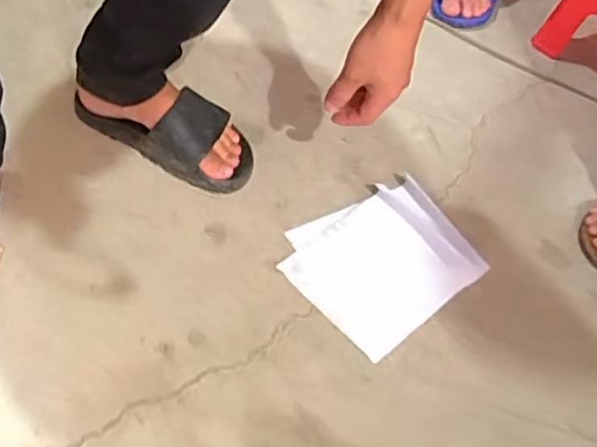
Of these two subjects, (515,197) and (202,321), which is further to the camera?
(515,197)

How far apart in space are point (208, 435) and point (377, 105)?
352 mm

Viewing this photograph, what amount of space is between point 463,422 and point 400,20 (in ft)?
1.24

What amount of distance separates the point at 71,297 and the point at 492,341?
43.9 centimetres

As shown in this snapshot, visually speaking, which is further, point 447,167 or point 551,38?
point 551,38

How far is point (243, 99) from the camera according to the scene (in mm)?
903

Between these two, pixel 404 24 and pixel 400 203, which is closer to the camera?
pixel 404 24

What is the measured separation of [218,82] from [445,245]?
380 millimetres

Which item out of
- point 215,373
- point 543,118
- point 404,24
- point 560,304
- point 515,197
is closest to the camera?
point 404,24

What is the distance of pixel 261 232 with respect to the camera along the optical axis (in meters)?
0.76

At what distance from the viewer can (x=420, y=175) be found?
0.85 m

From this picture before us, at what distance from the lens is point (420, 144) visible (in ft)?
2.89

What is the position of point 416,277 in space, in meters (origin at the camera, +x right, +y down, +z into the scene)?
(0.124, 0.057, 0.763)

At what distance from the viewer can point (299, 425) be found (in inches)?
24.82

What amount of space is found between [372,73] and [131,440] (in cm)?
40.3

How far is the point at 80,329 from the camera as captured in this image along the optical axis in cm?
64.7

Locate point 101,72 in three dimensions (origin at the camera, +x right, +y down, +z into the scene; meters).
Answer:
(-0.219, -0.168, 0.685)

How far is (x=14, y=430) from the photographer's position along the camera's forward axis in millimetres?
574

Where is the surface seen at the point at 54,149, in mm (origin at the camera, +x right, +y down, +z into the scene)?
(-308, -93, 776)

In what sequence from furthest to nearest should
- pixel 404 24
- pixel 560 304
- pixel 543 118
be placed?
pixel 543 118
pixel 560 304
pixel 404 24

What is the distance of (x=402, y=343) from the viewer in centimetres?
71.4

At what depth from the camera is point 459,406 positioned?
0.68 metres

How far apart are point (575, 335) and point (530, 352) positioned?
0.182 ft
